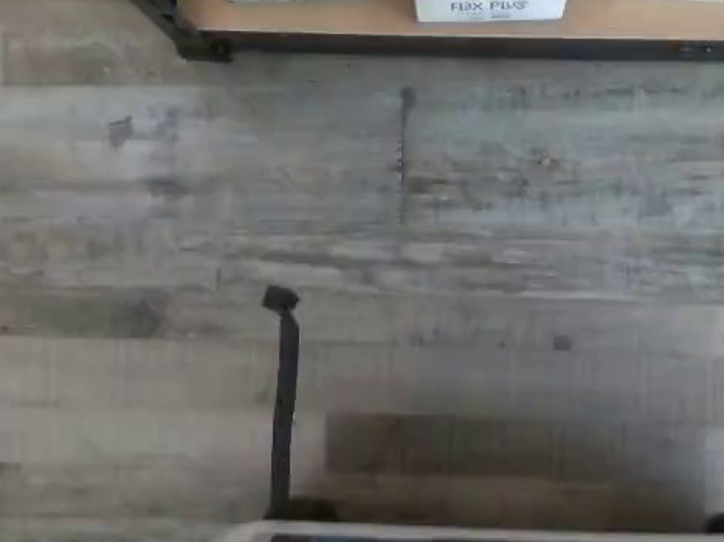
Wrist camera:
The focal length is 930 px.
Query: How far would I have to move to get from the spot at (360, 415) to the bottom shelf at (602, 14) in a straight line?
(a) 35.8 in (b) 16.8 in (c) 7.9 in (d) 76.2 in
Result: b
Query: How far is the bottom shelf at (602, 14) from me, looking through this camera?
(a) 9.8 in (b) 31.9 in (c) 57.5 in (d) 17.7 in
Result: b
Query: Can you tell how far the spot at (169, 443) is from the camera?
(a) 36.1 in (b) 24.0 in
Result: a
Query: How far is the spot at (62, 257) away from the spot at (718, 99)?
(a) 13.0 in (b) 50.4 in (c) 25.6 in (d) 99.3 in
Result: c
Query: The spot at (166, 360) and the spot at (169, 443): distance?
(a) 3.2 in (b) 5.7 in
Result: a
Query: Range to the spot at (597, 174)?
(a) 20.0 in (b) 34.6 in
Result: b
